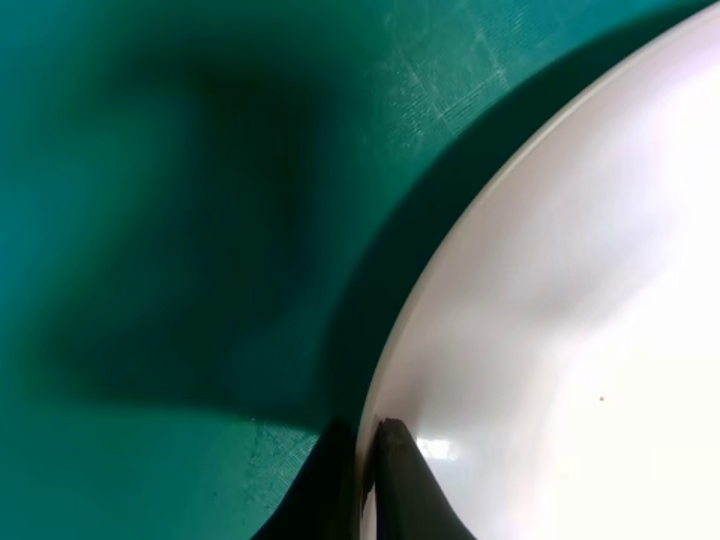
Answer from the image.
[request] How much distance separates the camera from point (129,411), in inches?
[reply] 3.9 in
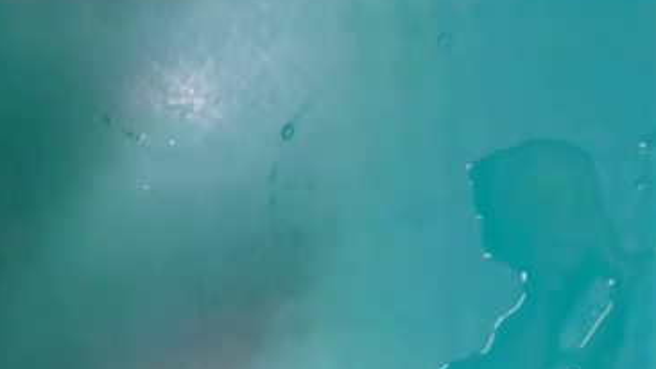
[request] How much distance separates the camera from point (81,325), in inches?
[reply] 7.4 in
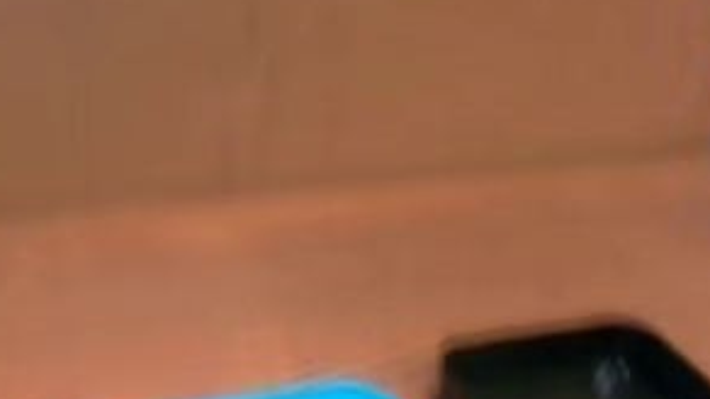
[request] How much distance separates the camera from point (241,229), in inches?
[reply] 29.3 in
